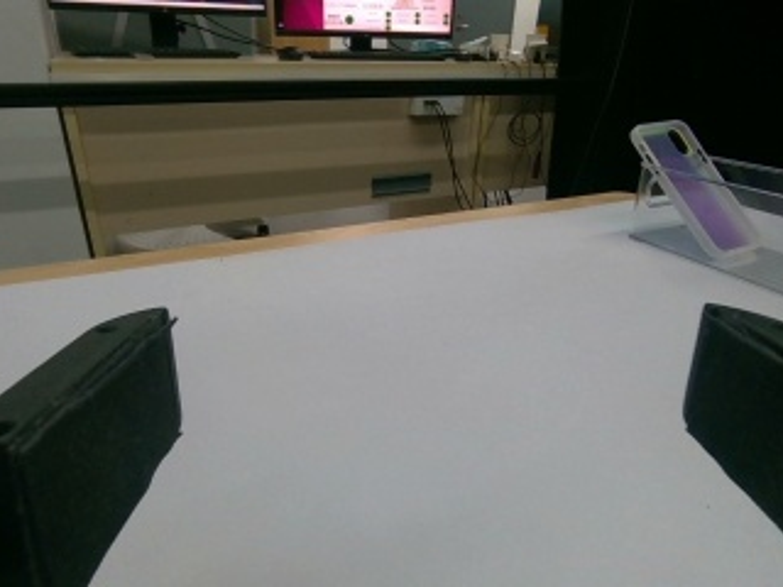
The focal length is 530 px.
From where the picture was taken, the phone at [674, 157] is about 49.7 centimeters away.
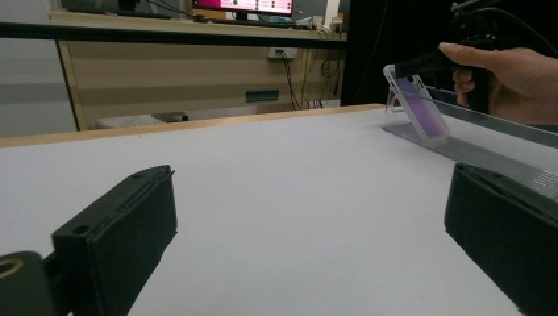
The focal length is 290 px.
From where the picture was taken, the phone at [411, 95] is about 44.8 centimeters away.
